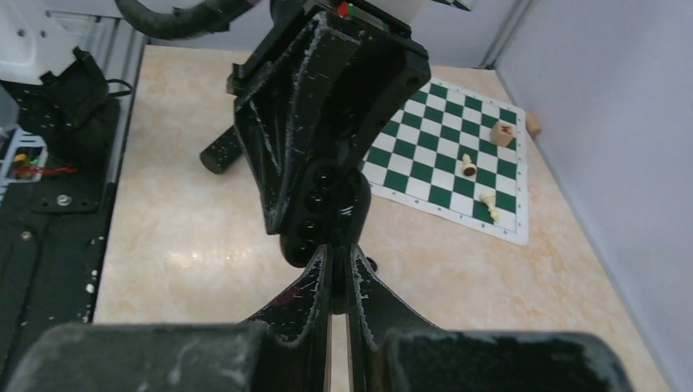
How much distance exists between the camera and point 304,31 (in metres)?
0.176

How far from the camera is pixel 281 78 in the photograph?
0.202 metres

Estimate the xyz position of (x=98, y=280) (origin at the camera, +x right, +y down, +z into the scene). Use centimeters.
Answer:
(-28.4, 9.7, 42.9)

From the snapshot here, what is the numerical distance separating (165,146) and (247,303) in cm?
26.6

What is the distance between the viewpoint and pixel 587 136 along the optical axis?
648 millimetres

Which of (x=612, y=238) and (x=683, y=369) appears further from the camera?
(x=612, y=238)

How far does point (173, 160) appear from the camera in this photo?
1.760 feet

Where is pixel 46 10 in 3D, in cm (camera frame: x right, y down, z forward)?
(-29.5, -18.2, 37.4)

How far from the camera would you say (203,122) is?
585mm

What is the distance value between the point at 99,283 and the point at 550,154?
758 mm

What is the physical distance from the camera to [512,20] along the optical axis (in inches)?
31.25

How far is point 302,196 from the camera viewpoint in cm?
20.7

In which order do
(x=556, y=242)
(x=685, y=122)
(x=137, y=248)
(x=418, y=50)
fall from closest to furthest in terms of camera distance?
(x=418, y=50) → (x=137, y=248) → (x=685, y=122) → (x=556, y=242)

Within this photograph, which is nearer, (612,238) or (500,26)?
(612,238)

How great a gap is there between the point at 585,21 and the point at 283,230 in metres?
0.703

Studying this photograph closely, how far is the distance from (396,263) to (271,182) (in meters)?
0.333

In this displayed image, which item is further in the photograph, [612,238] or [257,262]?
[612,238]

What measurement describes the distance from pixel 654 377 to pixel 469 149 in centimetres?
42.3

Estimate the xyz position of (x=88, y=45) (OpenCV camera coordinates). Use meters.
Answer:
(-0.424, -0.247, 0.623)

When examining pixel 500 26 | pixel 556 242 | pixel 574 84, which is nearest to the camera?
pixel 556 242

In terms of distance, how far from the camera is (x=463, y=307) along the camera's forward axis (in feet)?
1.635

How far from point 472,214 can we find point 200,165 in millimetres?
415

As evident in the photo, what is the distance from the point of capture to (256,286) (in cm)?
45.9
